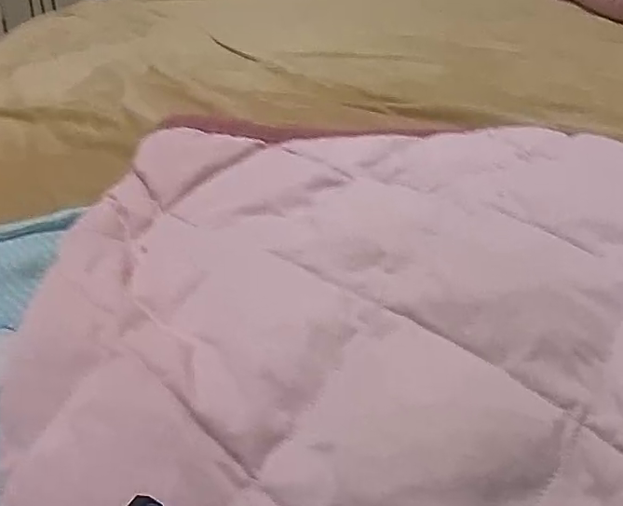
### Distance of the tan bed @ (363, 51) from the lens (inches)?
31.0 inches.

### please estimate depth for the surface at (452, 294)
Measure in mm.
199 millimeters.

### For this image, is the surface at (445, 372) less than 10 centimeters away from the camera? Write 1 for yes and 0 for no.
0

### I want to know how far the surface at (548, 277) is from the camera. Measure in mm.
200 millimeters.

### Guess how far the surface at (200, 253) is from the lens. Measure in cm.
24.5 centimeters.

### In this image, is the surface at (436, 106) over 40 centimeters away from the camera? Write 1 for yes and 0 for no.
1

